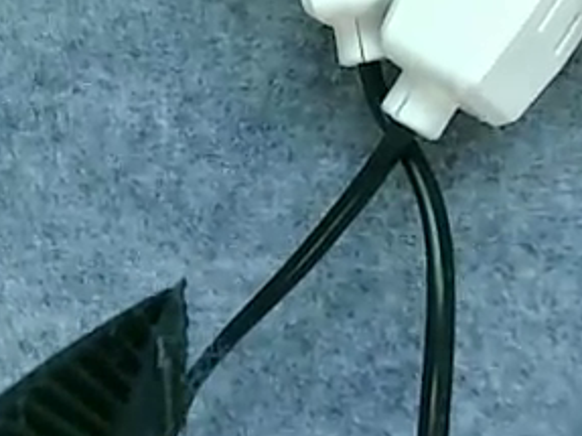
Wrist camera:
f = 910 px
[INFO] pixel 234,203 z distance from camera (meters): 0.18
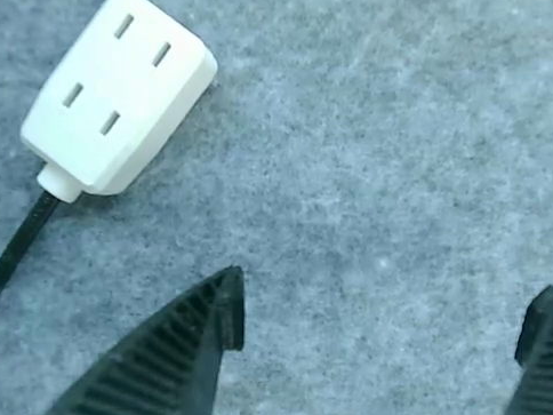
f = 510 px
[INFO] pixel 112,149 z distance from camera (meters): 0.13
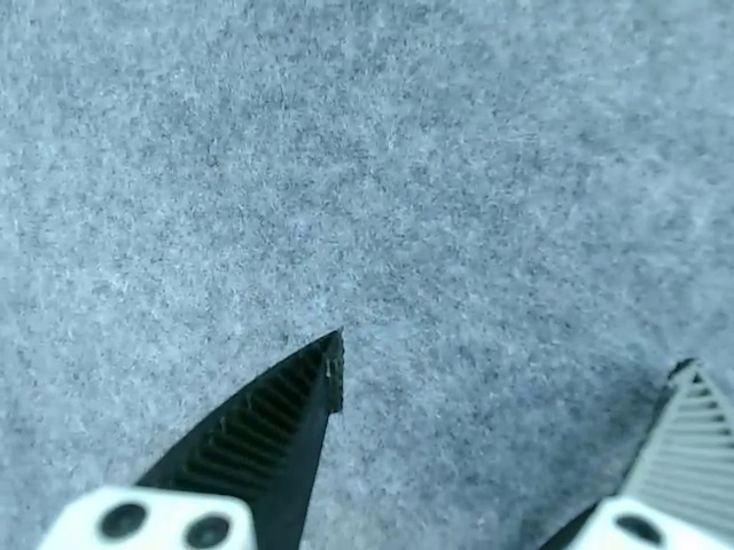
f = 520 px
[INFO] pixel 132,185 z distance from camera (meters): 0.16
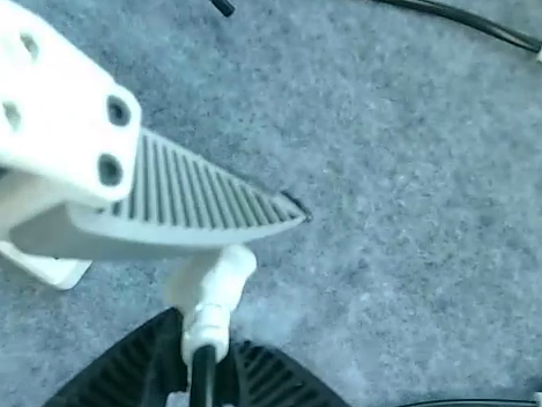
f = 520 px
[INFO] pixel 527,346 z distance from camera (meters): 0.21
